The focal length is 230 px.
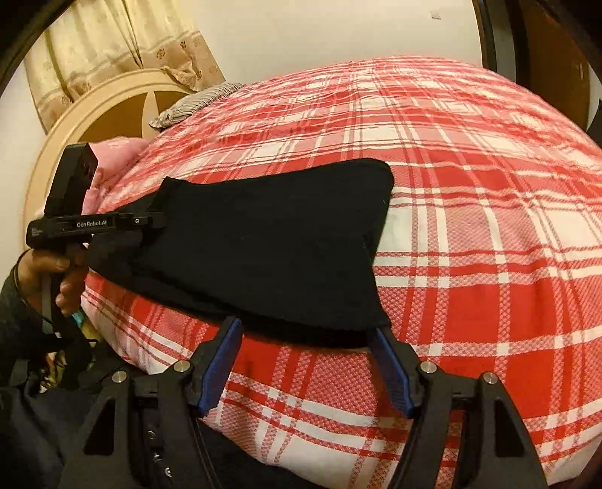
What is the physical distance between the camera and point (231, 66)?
1.422 meters

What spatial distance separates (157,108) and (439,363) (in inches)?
66.27

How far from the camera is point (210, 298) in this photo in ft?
0.534

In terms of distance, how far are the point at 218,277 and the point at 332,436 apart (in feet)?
0.438

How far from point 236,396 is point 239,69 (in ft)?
7.471

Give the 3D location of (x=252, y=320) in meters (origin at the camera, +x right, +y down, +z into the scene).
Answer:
(-0.033, 0.040, 0.145)

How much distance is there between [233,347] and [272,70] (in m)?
2.278

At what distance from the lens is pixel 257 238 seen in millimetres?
172

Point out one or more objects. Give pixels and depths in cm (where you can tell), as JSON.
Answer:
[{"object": "striped pillow", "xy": [196, 103], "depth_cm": 101.4}, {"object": "cream curved headboard", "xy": [67, 124]}]

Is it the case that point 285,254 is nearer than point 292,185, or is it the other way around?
point 285,254

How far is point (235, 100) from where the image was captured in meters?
0.807

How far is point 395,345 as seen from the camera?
86 mm

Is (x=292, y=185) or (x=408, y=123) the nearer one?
(x=292, y=185)

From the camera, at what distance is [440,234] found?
133 millimetres

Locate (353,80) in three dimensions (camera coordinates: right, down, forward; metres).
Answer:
(0.146, -0.515, 0.511)

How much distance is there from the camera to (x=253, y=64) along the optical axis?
147.1cm

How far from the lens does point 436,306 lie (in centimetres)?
10.8
